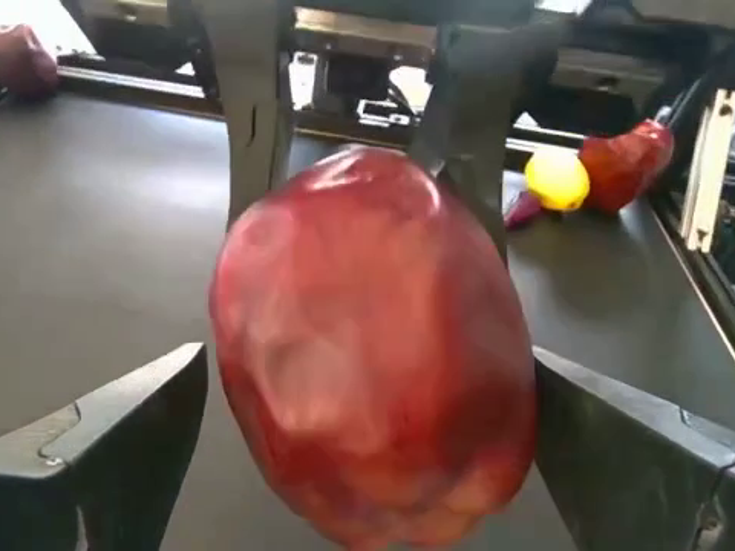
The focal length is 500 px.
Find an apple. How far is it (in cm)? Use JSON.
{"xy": [369, 337], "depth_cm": 8.2}
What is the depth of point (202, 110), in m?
0.56
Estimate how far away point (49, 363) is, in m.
0.31
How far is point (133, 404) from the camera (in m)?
0.07
